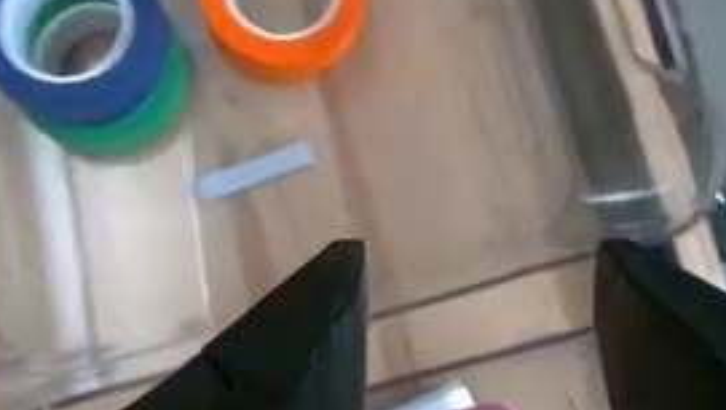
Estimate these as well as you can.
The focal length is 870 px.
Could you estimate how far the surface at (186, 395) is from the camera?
Roughly 7.0 cm.

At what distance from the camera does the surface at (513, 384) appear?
33.5 cm, roughly.

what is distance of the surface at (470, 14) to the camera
About 35.1 cm from the camera.

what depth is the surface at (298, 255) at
33.6 cm, roughly.

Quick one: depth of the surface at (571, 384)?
It's about 33.6 cm away.

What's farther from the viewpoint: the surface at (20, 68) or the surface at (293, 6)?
The surface at (293, 6) is the more distant one.

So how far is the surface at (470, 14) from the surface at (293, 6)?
Best guess: 7.2 cm.

